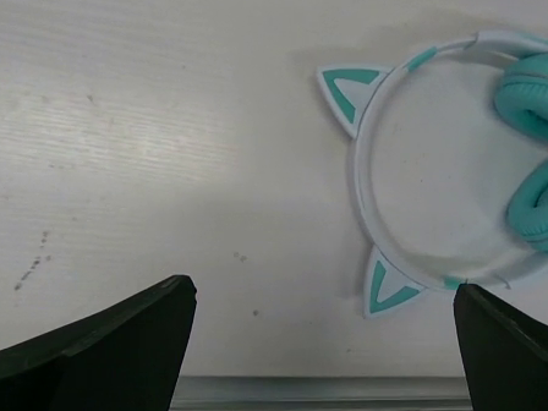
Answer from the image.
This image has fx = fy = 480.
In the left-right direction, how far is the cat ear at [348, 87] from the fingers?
0.009 m to the right.
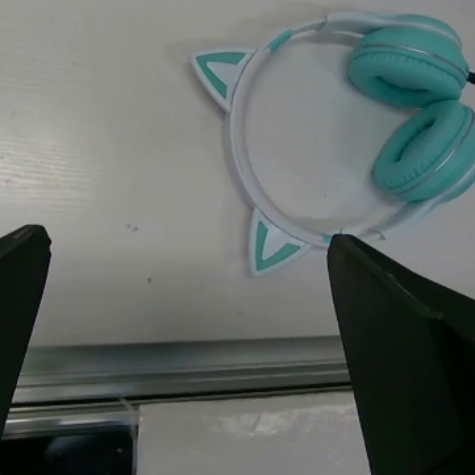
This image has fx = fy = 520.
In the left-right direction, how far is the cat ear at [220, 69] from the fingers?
0.014 m to the right.
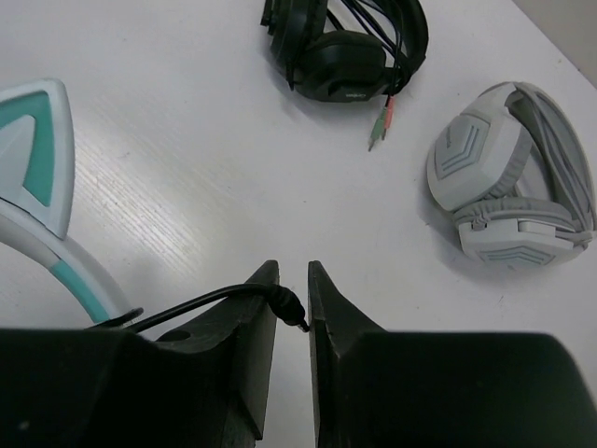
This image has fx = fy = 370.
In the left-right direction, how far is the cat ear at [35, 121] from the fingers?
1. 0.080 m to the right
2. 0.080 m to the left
2
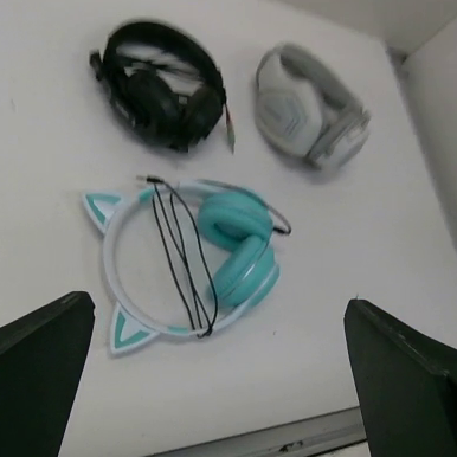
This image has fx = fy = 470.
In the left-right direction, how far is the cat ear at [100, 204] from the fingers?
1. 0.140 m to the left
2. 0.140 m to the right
1
